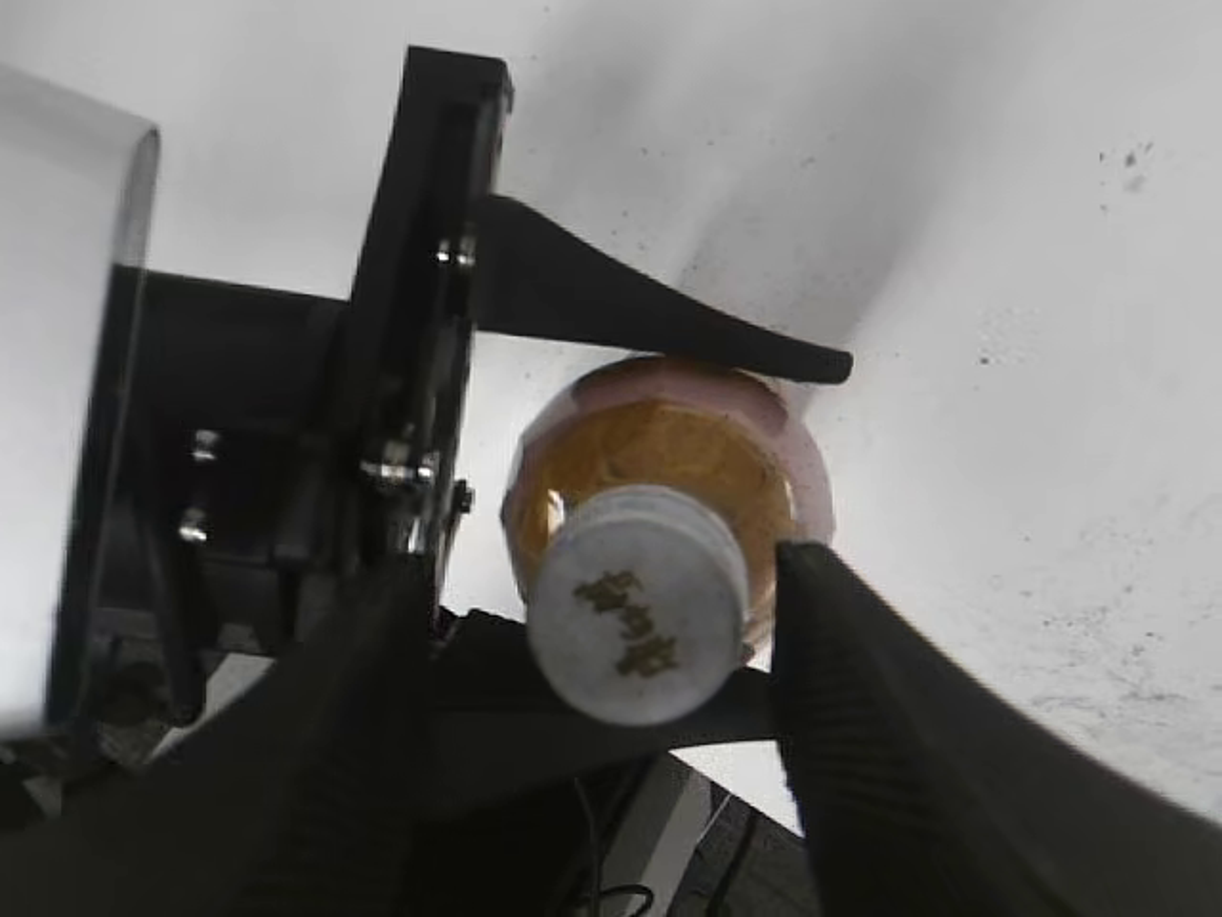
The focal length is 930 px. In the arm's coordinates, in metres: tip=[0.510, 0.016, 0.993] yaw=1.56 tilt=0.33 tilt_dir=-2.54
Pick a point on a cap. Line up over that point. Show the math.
Cap: at (636, 602)
Spot straight below the gripper: (610, 612)
Offset right in the picture ~ 0.003 m
Offset up in the picture ~ 0.001 m
Picture right, in the arm's axes = (cos(yaw), sin(yaw)) = (cos(1.56), sin(1.56)) = (0.011, 1.000)
Picture up, in the arm's axes = (-sin(yaw), cos(yaw)) = (-1.000, 0.011)
Move = offset right * picture right + offset up * picture up = 0.003 * (0.011, 1.000) + 0.001 * (-1.000, 0.011) = (-0.001, 0.003) m
New position = tip + move = (0.510, 0.016) + (-0.001, 0.003) = (0.509, 0.019) m
Distance to move = sqrt((-0.001)**2 + 0.003**2) = 0.003 m
Lined up to begin with (within 0.02 m)? 0.003 < 0.02, so yes
